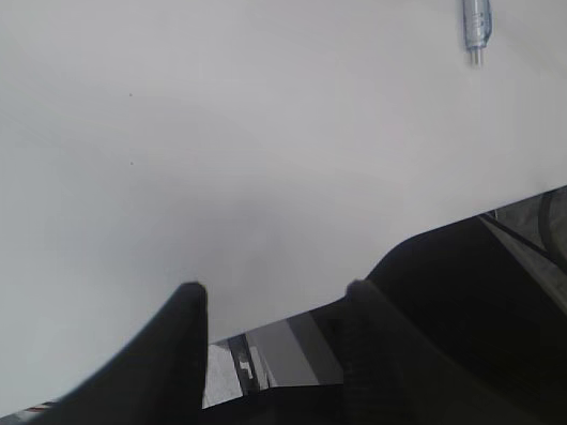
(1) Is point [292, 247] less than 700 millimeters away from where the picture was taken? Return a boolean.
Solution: true
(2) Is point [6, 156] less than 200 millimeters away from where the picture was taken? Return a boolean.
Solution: false
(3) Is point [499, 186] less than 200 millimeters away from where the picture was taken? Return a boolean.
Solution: false
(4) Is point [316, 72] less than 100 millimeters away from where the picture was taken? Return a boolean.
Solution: false
